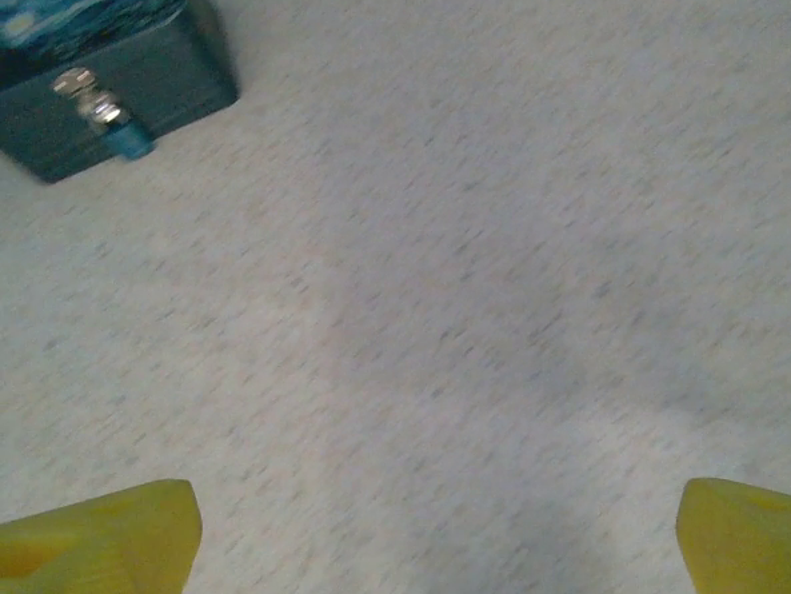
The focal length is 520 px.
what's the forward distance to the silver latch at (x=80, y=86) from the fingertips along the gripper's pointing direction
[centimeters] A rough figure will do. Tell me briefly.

Approx. 29 centimeters.

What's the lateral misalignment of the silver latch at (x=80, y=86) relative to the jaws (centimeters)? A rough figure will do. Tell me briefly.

About 23 centimeters to the left, I think.

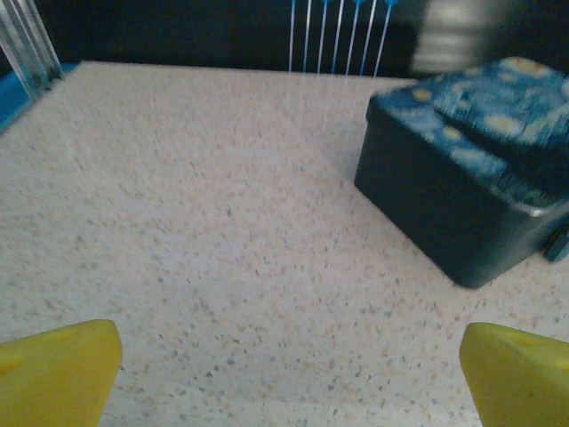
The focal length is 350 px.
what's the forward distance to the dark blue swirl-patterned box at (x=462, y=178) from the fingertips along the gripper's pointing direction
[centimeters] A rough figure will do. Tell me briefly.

Approx. 11 centimeters.

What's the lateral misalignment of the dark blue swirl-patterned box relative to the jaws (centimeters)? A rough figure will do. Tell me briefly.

About 9 centimeters to the right, I think.

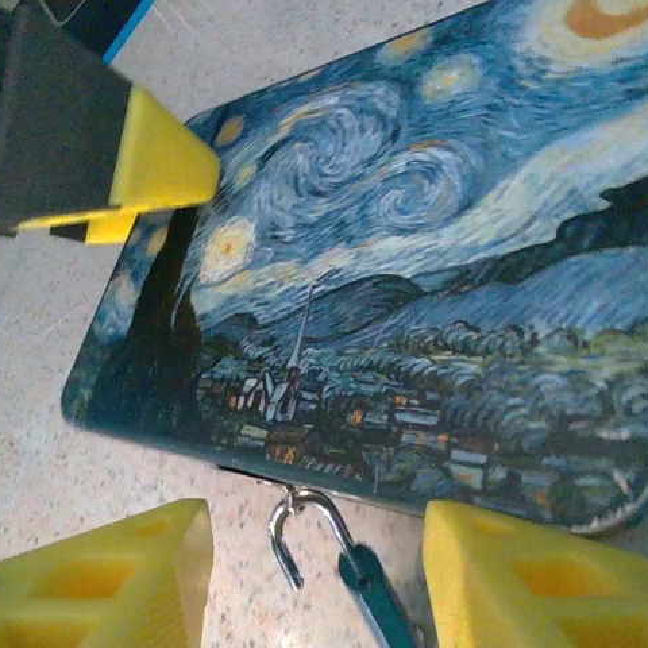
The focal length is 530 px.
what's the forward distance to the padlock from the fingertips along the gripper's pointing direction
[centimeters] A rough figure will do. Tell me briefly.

Approx. 3 centimeters.

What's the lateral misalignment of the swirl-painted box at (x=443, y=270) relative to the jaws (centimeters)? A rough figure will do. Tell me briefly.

About 3 centimeters to the right, I think.

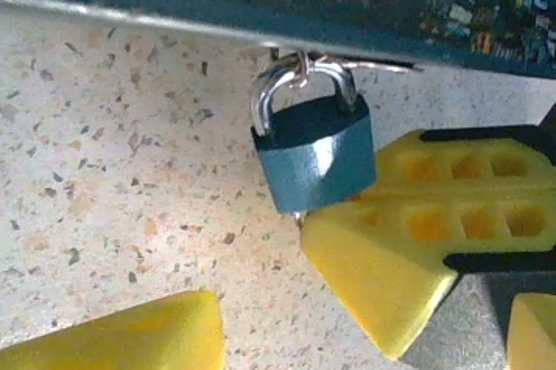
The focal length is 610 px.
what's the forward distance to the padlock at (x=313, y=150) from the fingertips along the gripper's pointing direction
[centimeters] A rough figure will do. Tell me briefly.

Approx. 4 centimeters.

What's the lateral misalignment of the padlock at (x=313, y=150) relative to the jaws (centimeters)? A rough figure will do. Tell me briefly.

About 1 centimeter to the left, I think.

